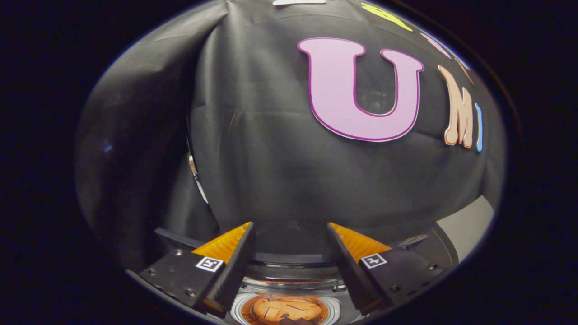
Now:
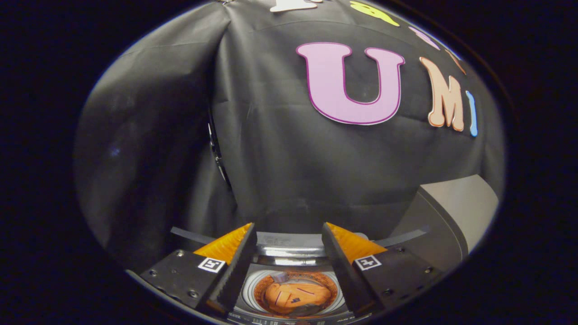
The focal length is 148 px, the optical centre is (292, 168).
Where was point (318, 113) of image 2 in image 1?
[319, 124]
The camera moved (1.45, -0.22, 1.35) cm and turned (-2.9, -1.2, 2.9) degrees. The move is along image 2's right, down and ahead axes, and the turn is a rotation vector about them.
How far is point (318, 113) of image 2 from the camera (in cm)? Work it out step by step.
In image 1: (319, 124)
Lens distortion: too large to triangulate
Depth ~ 28.1 cm
